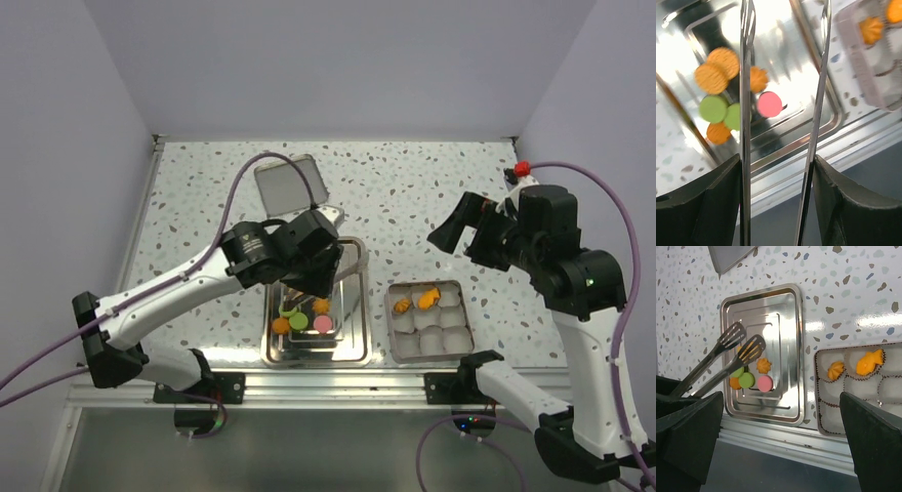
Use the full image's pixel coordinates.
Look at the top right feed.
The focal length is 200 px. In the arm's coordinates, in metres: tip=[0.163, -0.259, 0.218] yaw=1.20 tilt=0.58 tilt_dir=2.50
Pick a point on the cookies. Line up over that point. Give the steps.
Cookies: at (710, 78)
Where the gripper would land: (761, 106)
Offset right in the image ≈ -0.074 m
Offset up in the image ≈ 0.047 m
Image right, in the arm's axes = (cos(yaw), sin(yaw)) = (cos(1.20), sin(1.20)) = (0.362, 0.932)
Image up, in the arm's axes = (-sin(yaw), cos(yaw)) = (-0.932, 0.362)
Move = offset right × image right + offset up × image up = -0.074 × (0.362, 0.932) + 0.047 × (-0.932, 0.362) = (-0.071, -0.052) m
Goal = tip + move = (0.163, -0.259) + (-0.071, -0.052) = (0.092, -0.311) m
Distance to move = √((-0.071)² + (-0.052)²) = 0.088 m
Lined up to begin with (within 0.02 m)? 0.088 ≥ 0.02, so no
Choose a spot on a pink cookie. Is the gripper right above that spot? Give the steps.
Pink cookie: at (770, 104)
Where the gripper would land: (761, 106)
Offset right in the image ≈ 0.014 m
Offset up in the image ≈ 0.003 m
Image right, in the arm's axes = (cos(yaw), sin(yaw)) = (cos(1.20), sin(1.20)) = (0.362, 0.932)
Image up, in the arm's axes = (-sin(yaw), cos(yaw)) = (-0.932, 0.362)
Move = offset right × image right + offset up × image up = 0.014 × (0.362, 0.932) + 0.003 × (-0.932, 0.362) = (0.002, 0.014) m
Goal = tip + move = (0.163, -0.259) + (0.002, 0.014) = (0.165, -0.245) m
Distance to move = √(0.002² + 0.014²) = 0.014 m
Lined up (within 0.02 m)? 0.014 < 0.02, so yes
